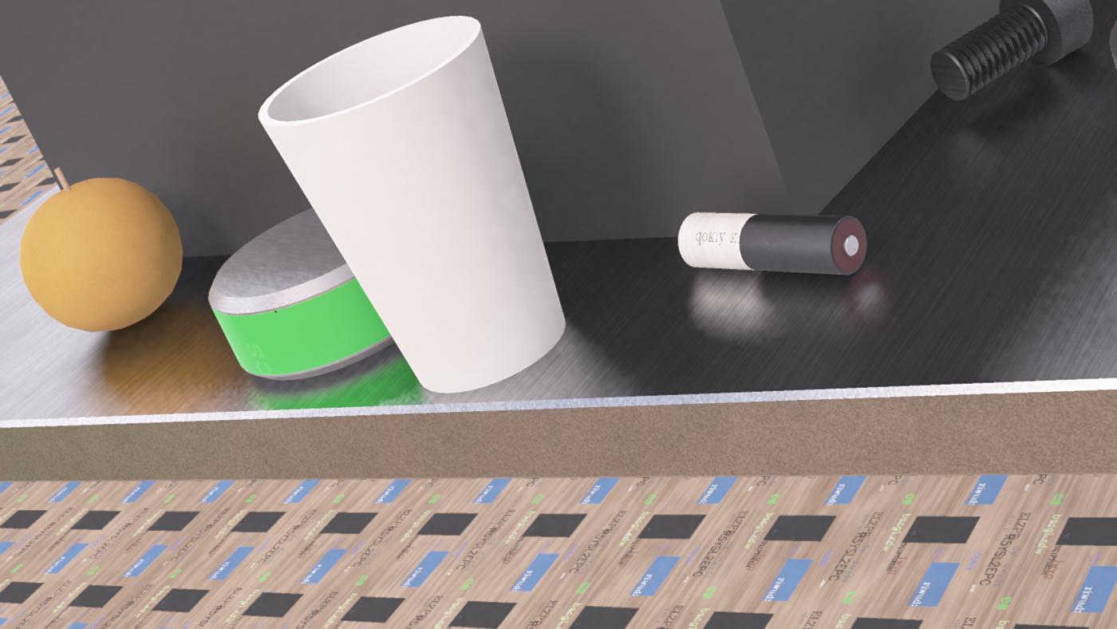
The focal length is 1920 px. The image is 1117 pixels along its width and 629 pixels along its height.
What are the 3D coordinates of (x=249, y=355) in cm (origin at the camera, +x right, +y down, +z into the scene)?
(-11.1, 1.5, 69.1)

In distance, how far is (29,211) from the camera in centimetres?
103.2

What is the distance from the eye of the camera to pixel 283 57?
2.451 ft

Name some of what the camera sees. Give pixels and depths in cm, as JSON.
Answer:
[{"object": "battery", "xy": [773, 243], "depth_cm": 60.7}]

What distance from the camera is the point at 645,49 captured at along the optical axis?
2.091 ft

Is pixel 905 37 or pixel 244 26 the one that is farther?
pixel 244 26

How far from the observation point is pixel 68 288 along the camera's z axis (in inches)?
30.51

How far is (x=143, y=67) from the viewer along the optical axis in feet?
2.635

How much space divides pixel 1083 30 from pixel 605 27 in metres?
0.173

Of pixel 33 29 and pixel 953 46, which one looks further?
pixel 33 29

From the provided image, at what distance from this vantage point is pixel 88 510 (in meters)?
2.602

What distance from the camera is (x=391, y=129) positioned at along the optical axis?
579 mm

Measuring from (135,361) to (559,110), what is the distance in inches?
8.40

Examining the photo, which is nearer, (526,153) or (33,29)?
(526,153)

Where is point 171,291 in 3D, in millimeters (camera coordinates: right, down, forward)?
(-163, -10, 806)

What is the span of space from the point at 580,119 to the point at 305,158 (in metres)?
0.119

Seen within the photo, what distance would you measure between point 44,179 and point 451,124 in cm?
386.5

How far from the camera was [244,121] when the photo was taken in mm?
783
